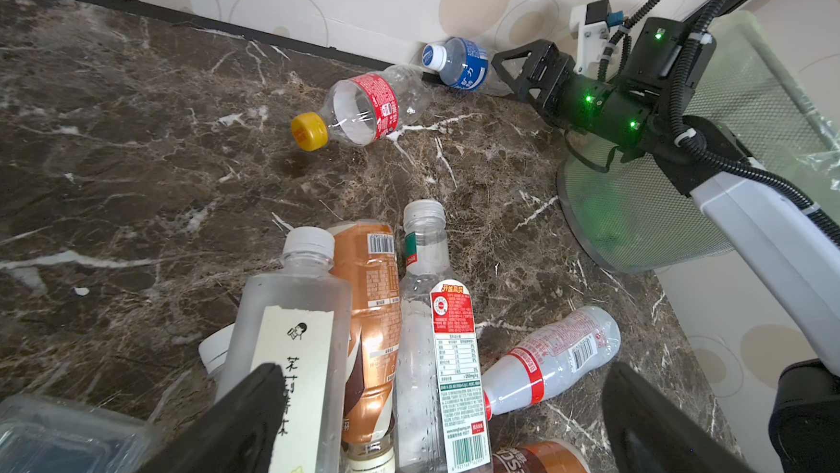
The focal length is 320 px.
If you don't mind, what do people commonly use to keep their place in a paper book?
A bookmark.

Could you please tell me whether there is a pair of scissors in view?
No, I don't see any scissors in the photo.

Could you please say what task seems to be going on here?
It looks as though a robot arm is picking up plastic bottles, perhaps to put them in the mesh container.

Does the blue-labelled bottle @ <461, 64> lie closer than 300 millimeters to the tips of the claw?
no

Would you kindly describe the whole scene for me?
Several plastic bottles, some clear and some with colourful labels, are lying on a dark marble-patterned surface. At the upper right, a robot arm with a black gripper and green lights is in front of a mesh container. A pale wall with a circle pattern runs along the back.

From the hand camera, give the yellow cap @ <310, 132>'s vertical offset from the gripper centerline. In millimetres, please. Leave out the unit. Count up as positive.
12

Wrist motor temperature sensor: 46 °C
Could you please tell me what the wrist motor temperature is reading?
The wrist motor temperature is reading 46 °C.

